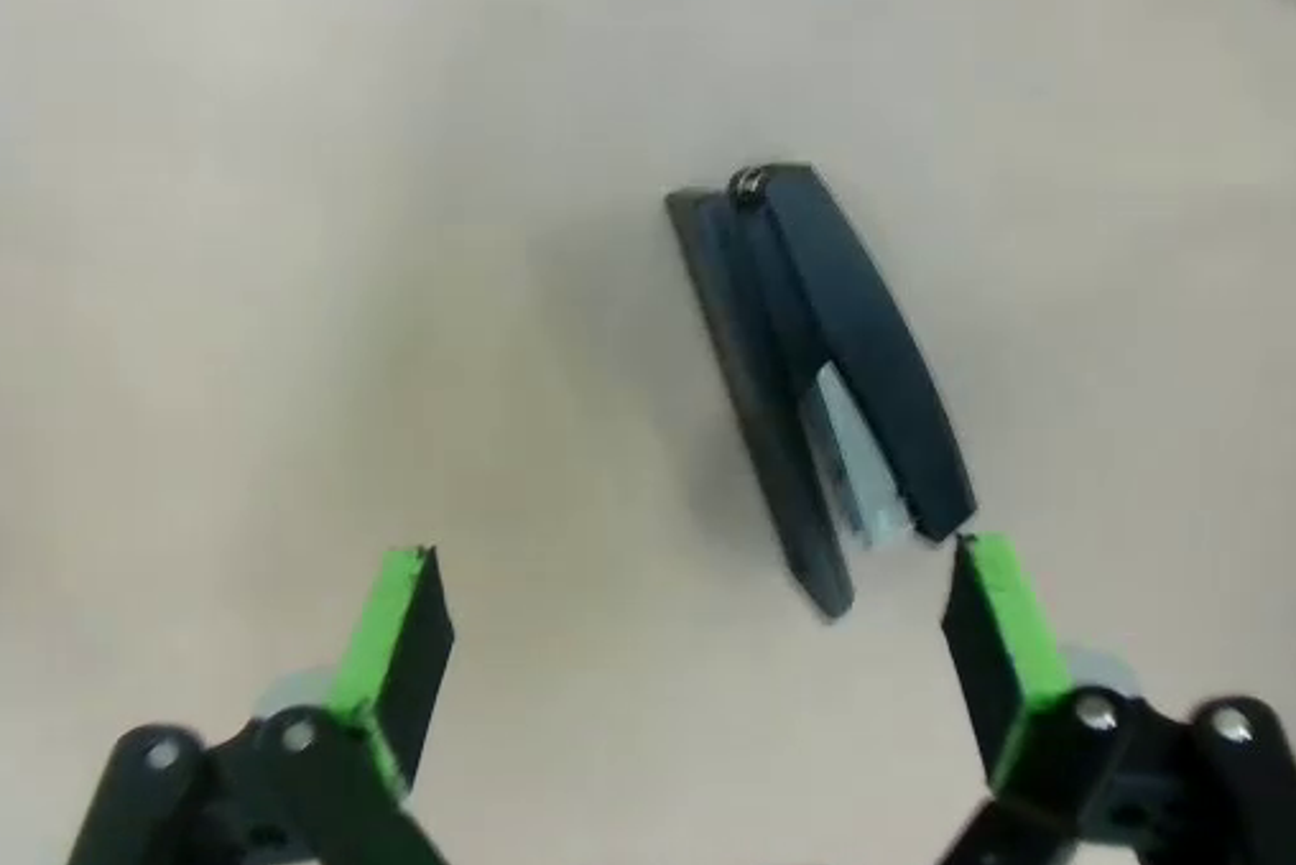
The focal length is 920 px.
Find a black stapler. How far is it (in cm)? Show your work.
Position in the image: (848, 435)
Edge pixels: (735, 412), (916, 349)
Span in pixels = sqrt((916 - 735)^2 + (412 - 349)^2) = 192 px
True span ≈ 5.0 cm
Distance = focal length * true span / span in pixels = 920 * 5.0 / 192 = 24.0 cm
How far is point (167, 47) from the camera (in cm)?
21.1
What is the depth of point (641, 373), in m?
0.246
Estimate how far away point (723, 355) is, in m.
0.242
